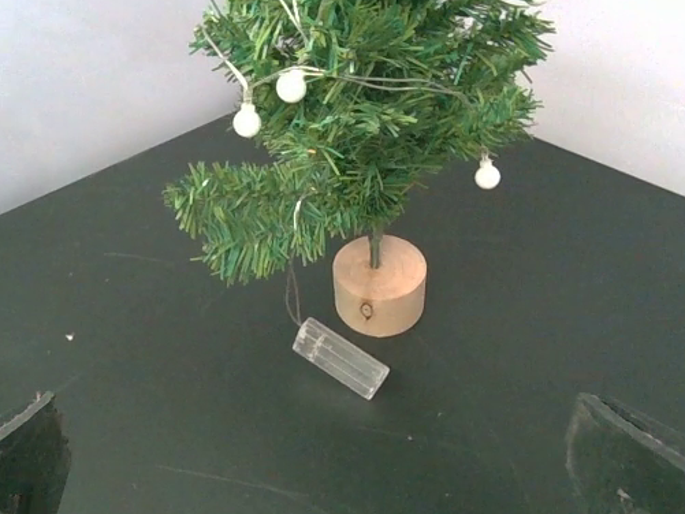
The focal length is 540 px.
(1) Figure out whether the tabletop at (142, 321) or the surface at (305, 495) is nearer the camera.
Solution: The surface at (305, 495) is the nearer one.
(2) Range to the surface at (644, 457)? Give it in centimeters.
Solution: 7.7 centimeters, roughly.
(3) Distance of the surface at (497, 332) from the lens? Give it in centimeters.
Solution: I'd say 48.6 centimeters.
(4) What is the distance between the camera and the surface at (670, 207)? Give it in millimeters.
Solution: 612 millimeters or so.
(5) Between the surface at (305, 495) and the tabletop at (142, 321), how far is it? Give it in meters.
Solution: 0.229 meters or so.
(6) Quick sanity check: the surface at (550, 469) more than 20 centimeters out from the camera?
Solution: Yes
